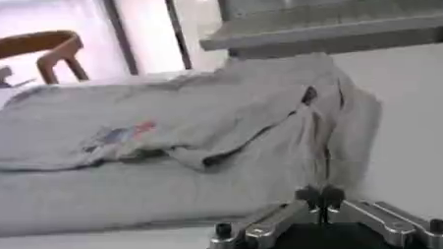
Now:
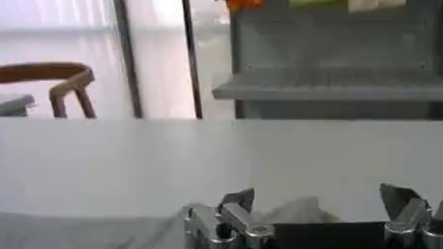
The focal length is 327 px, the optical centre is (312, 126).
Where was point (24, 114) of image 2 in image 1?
[5, 85]
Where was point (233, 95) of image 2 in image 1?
[224, 44]
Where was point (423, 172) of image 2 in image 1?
[424, 99]
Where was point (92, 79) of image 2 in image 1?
[80, 45]
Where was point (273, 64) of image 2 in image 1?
[264, 7]
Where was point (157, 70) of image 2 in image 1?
[146, 29]
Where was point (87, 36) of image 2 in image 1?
[68, 1]
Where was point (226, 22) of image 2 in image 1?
out of view
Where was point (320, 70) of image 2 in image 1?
[315, 8]
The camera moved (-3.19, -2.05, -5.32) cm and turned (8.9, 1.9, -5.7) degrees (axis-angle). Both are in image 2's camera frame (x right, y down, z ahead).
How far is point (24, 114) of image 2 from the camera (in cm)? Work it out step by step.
In image 1: (5, 85)
Lens distortion: too large to triangulate
Estimated depth ~ 87.6 cm
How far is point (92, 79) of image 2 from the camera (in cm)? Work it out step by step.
In image 1: (80, 45)
Lens distortion: small
Corrected for the turn = (80, 45) rotated by (-8.9, -1.9, 5.7) degrees = (78, 73)
Disparity in x = 78 - 92 = -14 px
Pixels from centre = 78 - 312 = -234 px
Depth = (focal length * move right - pixels from centre * move ahead) / disparity = (327 * (-3.19) - (-234) * (-5.32)) / (-14) = (-1043.13 - 1244.88) / (-14) = -2288.01 / (-14) = 163.4 cm
